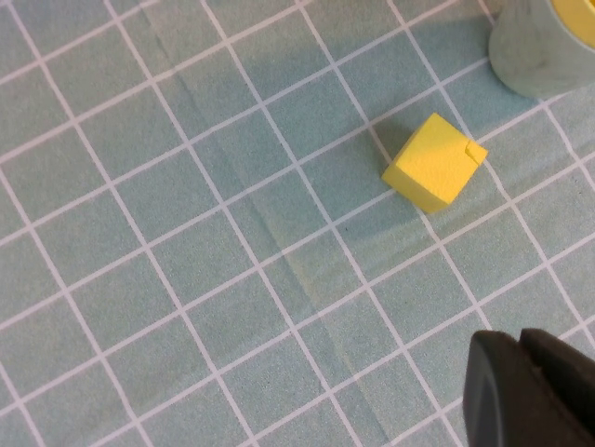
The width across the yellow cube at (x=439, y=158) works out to 3.8cm.
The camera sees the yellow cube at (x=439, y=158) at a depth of 29.5cm.
